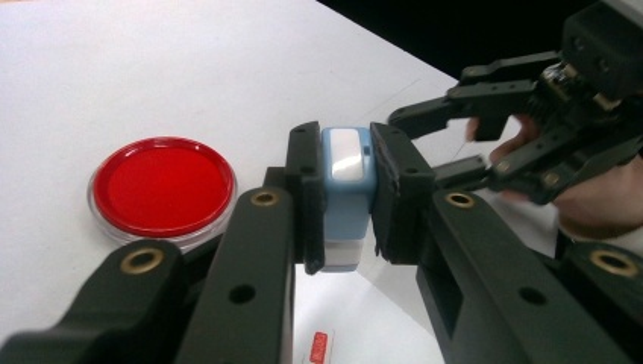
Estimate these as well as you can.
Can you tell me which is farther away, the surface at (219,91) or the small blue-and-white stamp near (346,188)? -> the surface at (219,91)
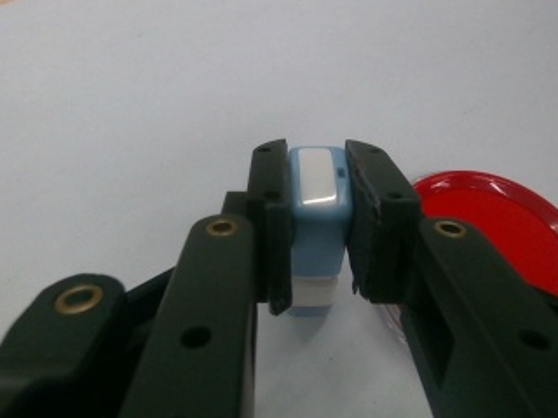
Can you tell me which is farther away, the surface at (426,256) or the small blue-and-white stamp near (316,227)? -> the small blue-and-white stamp near (316,227)
